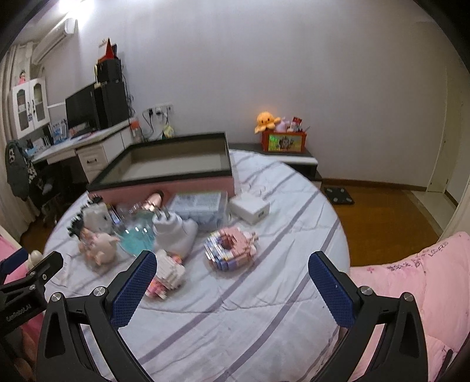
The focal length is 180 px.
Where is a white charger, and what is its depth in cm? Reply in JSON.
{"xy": [252, 208], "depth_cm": 25.5}
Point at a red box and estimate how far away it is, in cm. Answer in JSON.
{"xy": [283, 142], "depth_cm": 125.6}
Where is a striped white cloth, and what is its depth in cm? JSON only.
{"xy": [260, 321], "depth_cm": 14.4}
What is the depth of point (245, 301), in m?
0.16
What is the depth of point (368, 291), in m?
0.06
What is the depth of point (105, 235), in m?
0.19
